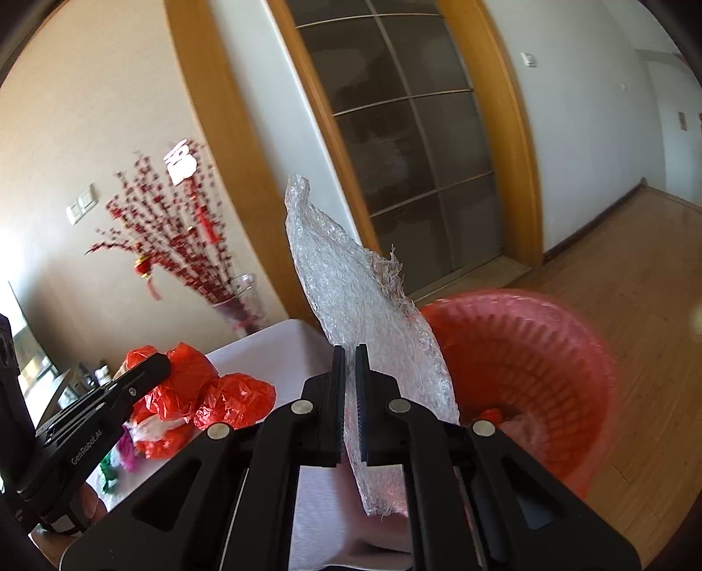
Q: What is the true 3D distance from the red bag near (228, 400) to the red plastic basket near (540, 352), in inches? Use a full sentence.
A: The direct distance between the red bag near (228, 400) and the red plastic basket near (540, 352) works out to 14.3 in.
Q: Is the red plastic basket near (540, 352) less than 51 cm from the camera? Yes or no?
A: Yes.
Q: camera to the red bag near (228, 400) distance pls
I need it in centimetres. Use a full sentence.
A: Relative to the camera, the red bag near (228, 400) sits at a depth of 14.0 cm.
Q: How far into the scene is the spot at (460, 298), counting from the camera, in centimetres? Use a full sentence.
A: Relative to the camera, the spot at (460, 298) sits at a depth of 33.8 cm.
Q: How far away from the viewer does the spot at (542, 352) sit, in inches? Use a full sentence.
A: The estimated depth of the spot at (542, 352) from the camera is 11.3 in.
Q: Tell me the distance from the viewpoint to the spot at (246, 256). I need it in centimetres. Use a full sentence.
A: Measured from the camera, the spot at (246, 256) is 90.8 cm away.
